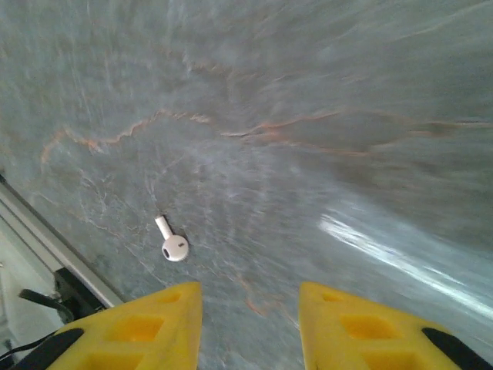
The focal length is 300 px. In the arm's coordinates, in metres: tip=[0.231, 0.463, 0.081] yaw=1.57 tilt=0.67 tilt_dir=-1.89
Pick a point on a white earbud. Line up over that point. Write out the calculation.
White earbud: at (175, 246)
Where the gripper would land: (324, 234)
Error right in the image: about -0.092 m
Error up in the image: about -0.029 m
Image right, in the arm's axes = (cos(yaw), sin(yaw)) = (cos(1.57), sin(1.57)) = (0.001, 1.000)
Image up, in the arm's axes = (-sin(yaw), cos(yaw)) = (-1.000, 0.001)
Move = error right * image right + error up * image up = -0.092 * (0.001, 1.000) + (-0.029) * (-1.000, 0.001) = (0.029, -0.092) m
New position = tip + move = (0.231, 0.463) + (0.029, -0.092) = (0.260, 0.371) m
Length of the move = sqrt(0.029^2 + (-0.092)^2) = 0.096 m
Lined up to begin with (within 0.02 m)? 0.096 >= 0.02, so no
